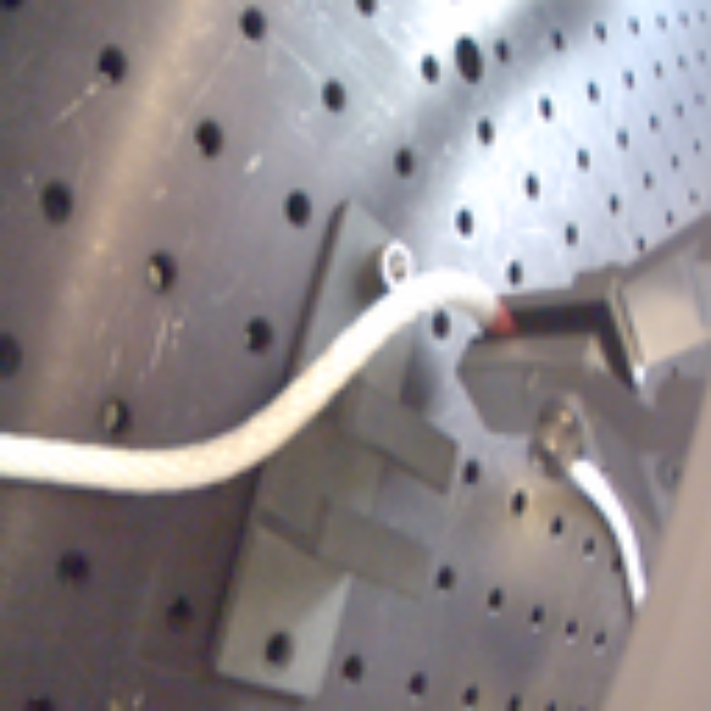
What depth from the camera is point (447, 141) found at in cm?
16.0

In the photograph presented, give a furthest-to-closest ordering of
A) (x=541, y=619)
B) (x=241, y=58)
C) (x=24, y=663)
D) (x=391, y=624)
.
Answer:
(x=541, y=619)
(x=391, y=624)
(x=241, y=58)
(x=24, y=663)

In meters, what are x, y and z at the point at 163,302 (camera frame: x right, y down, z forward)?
(-0.040, -0.009, 0.114)

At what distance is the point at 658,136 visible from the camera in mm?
244

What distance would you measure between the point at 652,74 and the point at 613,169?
0.205 feet

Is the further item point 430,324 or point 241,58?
point 430,324

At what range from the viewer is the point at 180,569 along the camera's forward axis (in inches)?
4.60

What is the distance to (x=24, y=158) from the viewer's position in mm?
97

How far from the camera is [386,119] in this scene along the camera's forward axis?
0.147 m

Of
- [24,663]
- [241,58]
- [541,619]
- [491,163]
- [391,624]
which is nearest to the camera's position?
[24,663]

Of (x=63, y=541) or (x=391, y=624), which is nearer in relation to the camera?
(x=63, y=541)

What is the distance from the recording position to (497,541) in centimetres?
17.5

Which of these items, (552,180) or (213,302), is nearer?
(213,302)

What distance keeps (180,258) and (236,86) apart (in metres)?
0.032

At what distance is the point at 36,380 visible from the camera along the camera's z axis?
0.326 ft

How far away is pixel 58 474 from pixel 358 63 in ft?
0.334

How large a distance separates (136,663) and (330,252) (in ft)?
0.268

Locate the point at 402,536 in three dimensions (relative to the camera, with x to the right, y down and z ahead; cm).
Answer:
(0.8, 2.7, 11.6)

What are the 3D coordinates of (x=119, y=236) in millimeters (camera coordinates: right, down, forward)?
(-48, -19, 109)

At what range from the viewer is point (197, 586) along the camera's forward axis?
11.9cm

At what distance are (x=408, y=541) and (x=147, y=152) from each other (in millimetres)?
80

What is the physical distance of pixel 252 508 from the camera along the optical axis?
0.125 m
